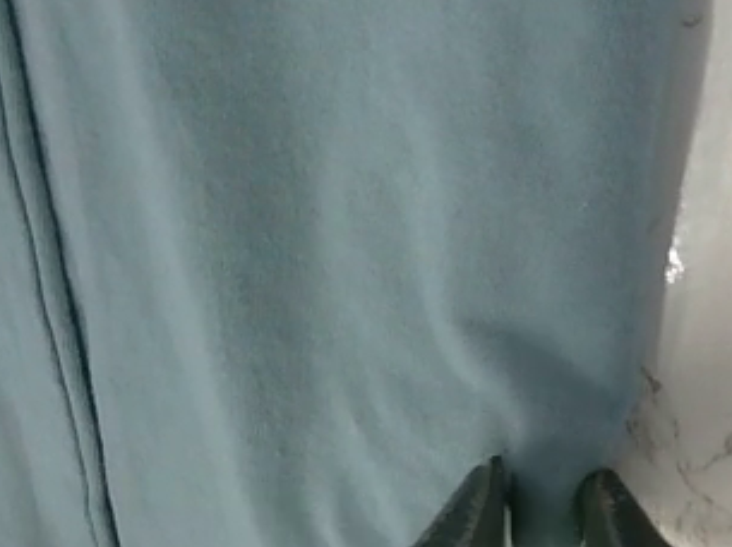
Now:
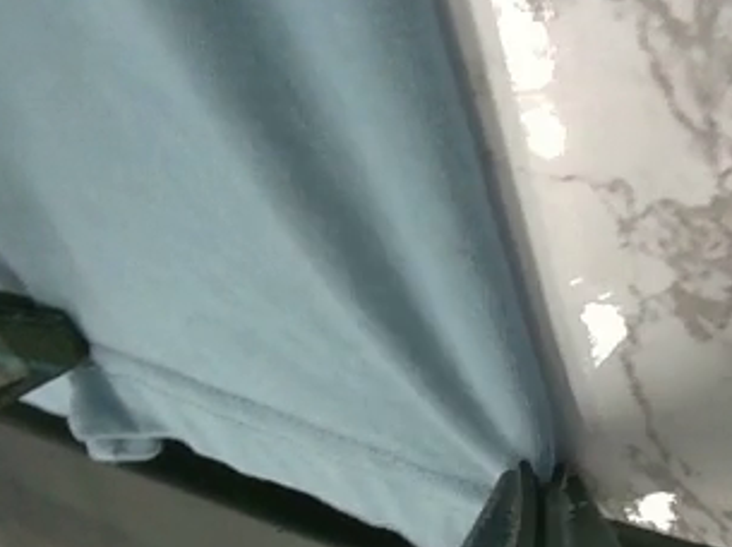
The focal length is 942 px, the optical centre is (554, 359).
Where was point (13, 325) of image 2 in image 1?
out of view
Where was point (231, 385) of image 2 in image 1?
out of view
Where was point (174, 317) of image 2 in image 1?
out of view
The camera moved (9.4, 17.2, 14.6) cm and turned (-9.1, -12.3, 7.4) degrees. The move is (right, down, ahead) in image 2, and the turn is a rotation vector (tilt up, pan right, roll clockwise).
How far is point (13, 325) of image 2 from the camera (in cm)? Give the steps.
Same point in image 1: out of view, so can't triangulate
Depth by eye ~ 19.9 cm
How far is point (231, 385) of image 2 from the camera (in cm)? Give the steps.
Same point in image 1: out of view, so can't triangulate
Depth by eye ~ 18.3 cm
